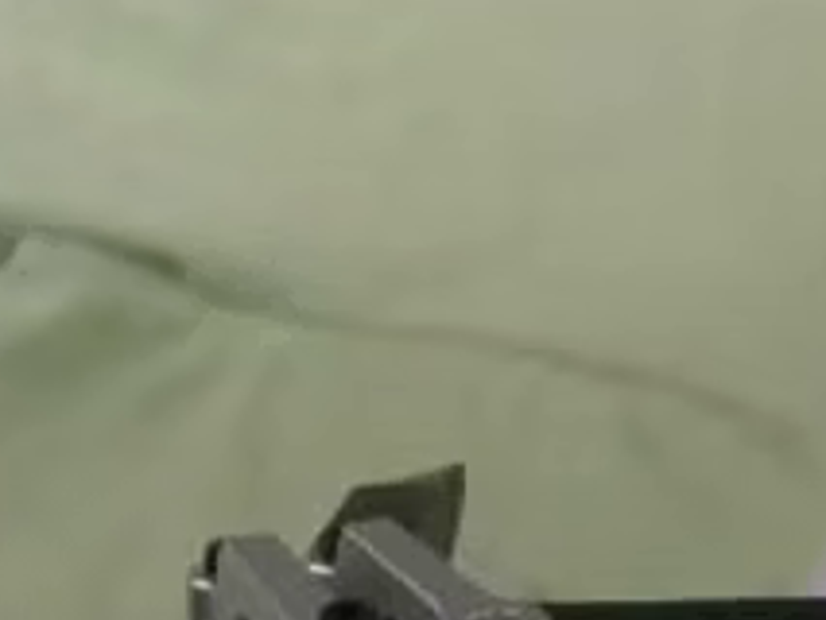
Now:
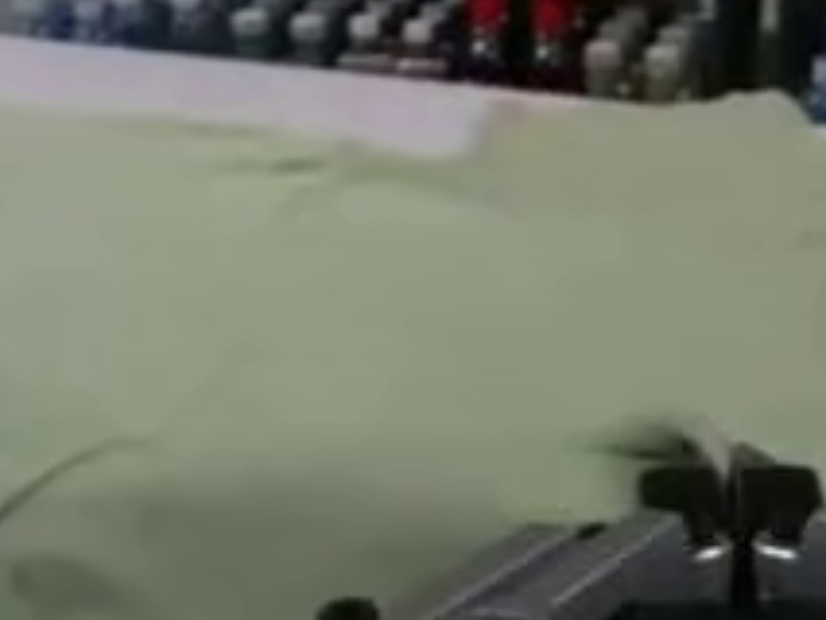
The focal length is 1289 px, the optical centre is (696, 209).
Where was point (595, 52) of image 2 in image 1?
out of view
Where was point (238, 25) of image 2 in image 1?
out of view
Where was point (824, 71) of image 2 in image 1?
out of view
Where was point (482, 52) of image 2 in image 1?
out of view
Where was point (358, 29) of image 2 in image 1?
out of view
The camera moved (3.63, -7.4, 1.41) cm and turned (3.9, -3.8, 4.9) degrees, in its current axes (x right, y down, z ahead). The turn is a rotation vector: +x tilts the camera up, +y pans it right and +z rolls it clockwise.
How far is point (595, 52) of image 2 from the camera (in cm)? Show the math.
Same point in image 1: out of view, so can't triangulate
Depth ≈ 143.6 cm
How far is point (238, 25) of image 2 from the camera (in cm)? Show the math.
Same point in image 1: out of view, so can't triangulate
Depth ≈ 150.6 cm
